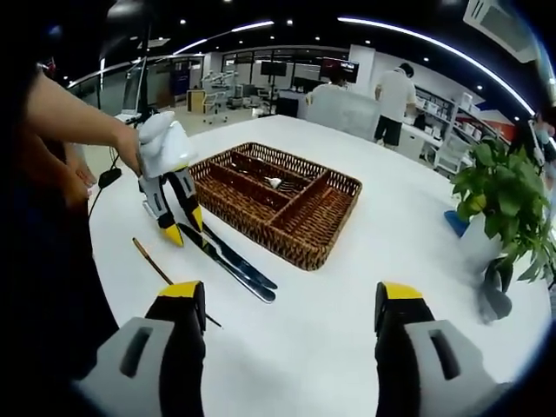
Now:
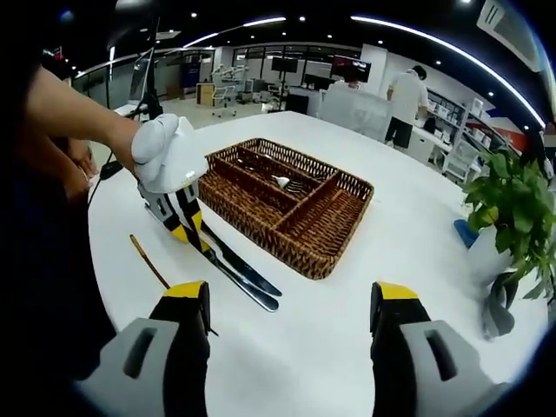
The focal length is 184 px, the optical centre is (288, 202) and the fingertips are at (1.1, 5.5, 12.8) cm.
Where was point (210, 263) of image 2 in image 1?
[211, 259]
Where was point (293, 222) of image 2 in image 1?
[286, 219]
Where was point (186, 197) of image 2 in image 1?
[184, 192]
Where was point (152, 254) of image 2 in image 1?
[155, 255]
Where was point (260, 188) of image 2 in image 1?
[254, 188]
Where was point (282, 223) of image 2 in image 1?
[276, 219]
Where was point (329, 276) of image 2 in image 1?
[322, 266]
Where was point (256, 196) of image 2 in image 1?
[251, 197]
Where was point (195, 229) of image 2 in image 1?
[196, 226]
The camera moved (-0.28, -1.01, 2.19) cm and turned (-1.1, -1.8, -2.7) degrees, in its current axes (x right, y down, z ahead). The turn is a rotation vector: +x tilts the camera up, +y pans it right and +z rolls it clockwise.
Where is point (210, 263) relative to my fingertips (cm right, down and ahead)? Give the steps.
In image 1: (211, 259)
Lens distortion: too large to triangulate
Depth ≈ 24.6 cm
Right of the camera ≈ -11.6 cm
Down from the camera ≈ 9.0 cm
From the fingertips = (right, down, depth) - fingertips = (-11.6, 9.0, 24.6) - (1.1, 5.5, 12.8) = (-12.7, 3.5, 11.8) cm
Is that point where the fingertips would close? no
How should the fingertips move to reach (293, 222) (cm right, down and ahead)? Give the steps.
In image 1: (286, 219)
Lens distortion: small
Without the rotation = (286, 219) rotated by (1.1, 1.8, 2.7) degrees = (291, 215)
Parallax in y = 215 - 222 = -7 px, too small to triangulate
Depth ≈ 30.7 cm
Right of the camera = (x - centre x) × depth / focal length = (293 - 288) × 30.7 / 184 = 0.8 cm
Down from the camera = (y - centre y) × depth / focal length = (222 - 202) × 30.7 / 184 = 3.3 cm
From the fingertips = (right, down, depth) - fingertips = (0.8, 3.3, 30.7) - (1.1, 5.5, 12.8) = (-0.3, -2.2, 17.9) cm
Is that point where the fingertips would close? no
